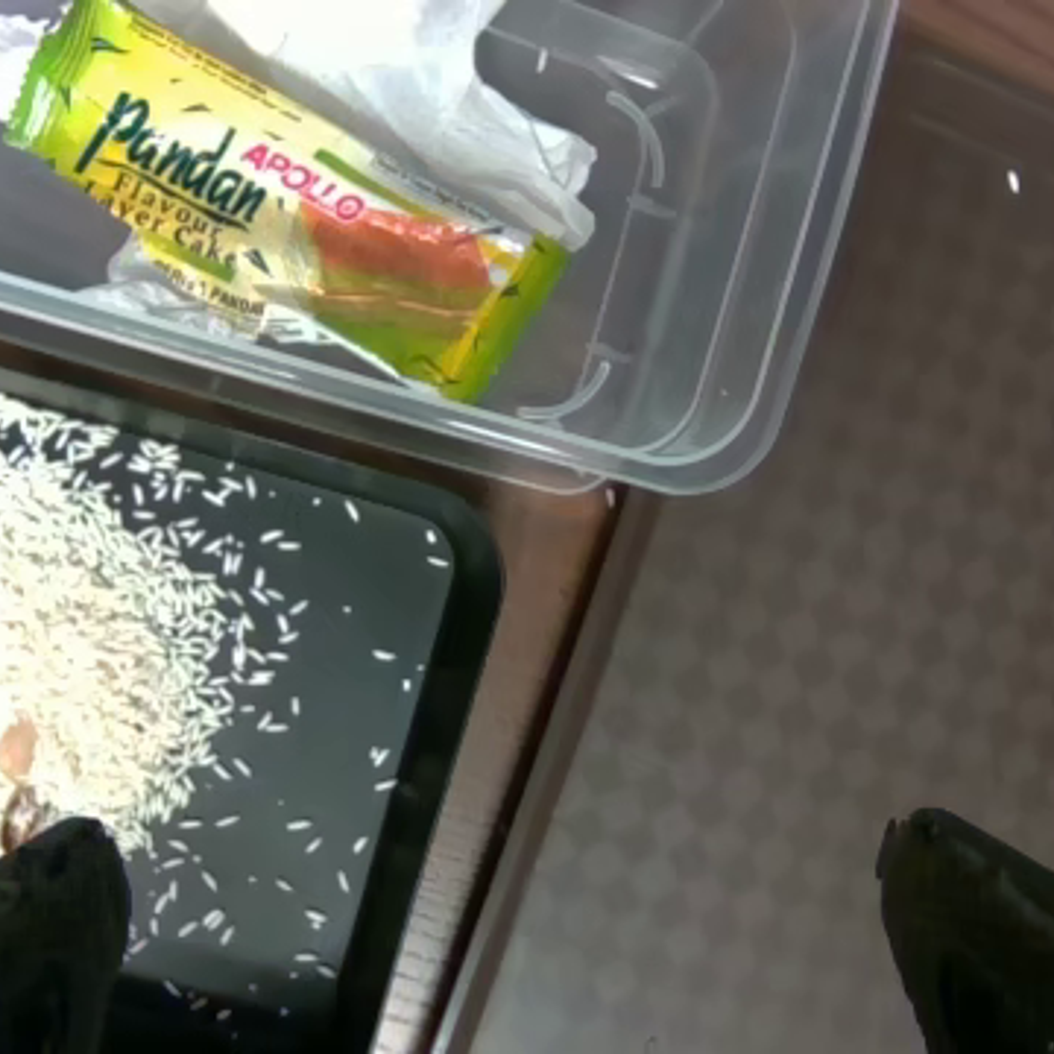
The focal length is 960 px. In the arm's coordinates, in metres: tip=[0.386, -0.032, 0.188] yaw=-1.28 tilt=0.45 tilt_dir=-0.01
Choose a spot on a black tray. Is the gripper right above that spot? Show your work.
Black tray: pixel (402, 601)
Going straight down, the gripper lands at: (401, 623)
Error right in the picture ≈ 0.000 m
Error up in the picture ≈ 0.006 m
Picture right, in the arm's axes = (cos(yaw), sin(yaw)) = (cos(-1.28), sin(-1.28)) = (0.287, -0.958)
Picture up, in the arm's axes = (-sin(yaw), cos(yaw)) = (0.958, 0.287)
Move = error right × picture right + error up × picture up = 0.000 × (0.287, -0.958) + 0.006 × (0.958, 0.287) = (0.006, 0.002) m
Target = tip + move = (0.386, -0.032) + (0.006, 0.002) = (0.392, -0.030) m
Distance to move = √(0.006² + 0.002²) = 0.006 m
Lined up (within 0.02 m)? 0.006 < 0.02, so yes
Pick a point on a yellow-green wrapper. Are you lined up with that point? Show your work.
Yellow-green wrapper: pixel (276, 215)
Going straight down, the gripper lands at: (401, 623)
Error right in the picture ≈ -0.035 m
Error up in the picture ≈ 0.110 m
Picture right, in the arm's axes = (cos(yaw), sin(yaw)) = (cos(-1.28), sin(-1.28)) = (0.287, -0.958)
Picture up, in the arm's axes = (-sin(yaw), cos(yaw)) = (0.958, 0.287)
Move = error right × picture right + error up × picture up = -0.035 × (0.287, -0.958) + 0.110 × (0.958, 0.287) = (0.095, 0.065) m
Target = tip + move = (0.386, -0.032) + (0.095, 0.065) = (0.481, 0.033) m
Distance to move = √(0.095² + 0.065²) = 0.115 m
Lined up (within 0.02 m)? 0.115 ≥ 0.02, so no
